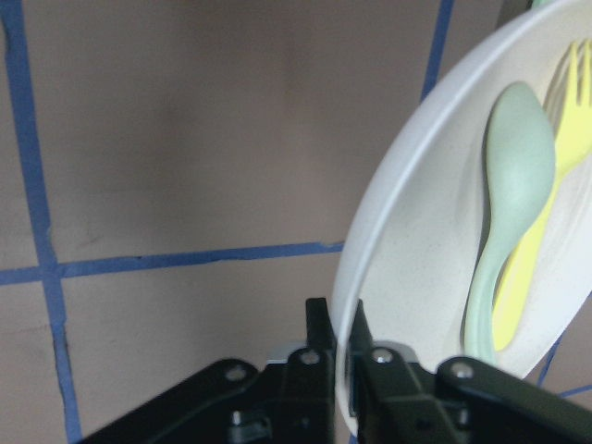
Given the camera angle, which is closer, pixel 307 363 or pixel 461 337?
pixel 307 363

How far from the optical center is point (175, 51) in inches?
8.68

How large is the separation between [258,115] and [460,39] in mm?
139

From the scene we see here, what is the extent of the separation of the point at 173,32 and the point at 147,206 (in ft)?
0.315

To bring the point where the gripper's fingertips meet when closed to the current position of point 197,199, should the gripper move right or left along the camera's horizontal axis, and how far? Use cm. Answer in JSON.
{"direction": "left", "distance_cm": 7.5}

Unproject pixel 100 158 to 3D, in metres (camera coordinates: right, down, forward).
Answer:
(-0.108, -0.033, 0.231)

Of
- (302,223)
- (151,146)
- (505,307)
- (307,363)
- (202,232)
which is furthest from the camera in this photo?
(302,223)

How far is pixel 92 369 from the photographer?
282 millimetres

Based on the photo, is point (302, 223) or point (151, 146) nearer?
point (151, 146)

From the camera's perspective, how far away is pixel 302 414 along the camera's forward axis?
8.3 centimetres

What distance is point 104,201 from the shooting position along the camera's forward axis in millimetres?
241

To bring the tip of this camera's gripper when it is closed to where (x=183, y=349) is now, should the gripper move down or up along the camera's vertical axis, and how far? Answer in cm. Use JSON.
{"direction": "down", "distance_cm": 5.1}

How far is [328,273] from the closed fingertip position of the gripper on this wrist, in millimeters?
157

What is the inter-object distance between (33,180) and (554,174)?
0.245 metres

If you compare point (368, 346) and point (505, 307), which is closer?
point (368, 346)

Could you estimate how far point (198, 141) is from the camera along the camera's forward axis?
24.5 cm

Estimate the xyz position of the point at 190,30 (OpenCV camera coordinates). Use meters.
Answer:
(-0.057, -0.096, 0.219)

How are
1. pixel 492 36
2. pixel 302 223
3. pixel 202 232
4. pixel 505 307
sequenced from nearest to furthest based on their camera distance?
pixel 492 36
pixel 505 307
pixel 202 232
pixel 302 223

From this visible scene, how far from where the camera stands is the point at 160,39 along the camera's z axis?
0.216 meters

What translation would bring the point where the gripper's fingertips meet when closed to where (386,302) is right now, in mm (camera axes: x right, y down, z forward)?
(21, -7, 10)

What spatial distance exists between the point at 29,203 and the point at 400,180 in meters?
0.204

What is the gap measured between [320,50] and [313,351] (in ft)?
0.610

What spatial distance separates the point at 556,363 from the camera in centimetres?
48.5

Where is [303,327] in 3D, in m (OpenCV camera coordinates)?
(0.000, 0.082, 0.329)

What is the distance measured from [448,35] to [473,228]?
0.150 metres

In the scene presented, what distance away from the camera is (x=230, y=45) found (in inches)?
9.00

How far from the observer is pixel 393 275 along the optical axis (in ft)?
0.543
